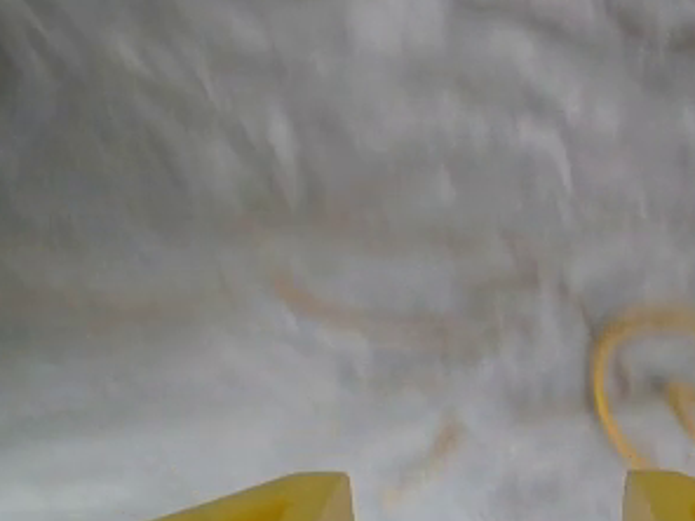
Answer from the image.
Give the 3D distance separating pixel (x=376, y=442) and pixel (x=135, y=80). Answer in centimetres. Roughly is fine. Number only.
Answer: 8
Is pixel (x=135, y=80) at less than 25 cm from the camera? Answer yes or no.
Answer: yes
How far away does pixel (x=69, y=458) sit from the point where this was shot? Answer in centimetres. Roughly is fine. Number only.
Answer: 16
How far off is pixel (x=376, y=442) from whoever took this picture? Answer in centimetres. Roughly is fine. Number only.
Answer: 19
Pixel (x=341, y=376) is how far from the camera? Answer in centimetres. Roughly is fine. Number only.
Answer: 18
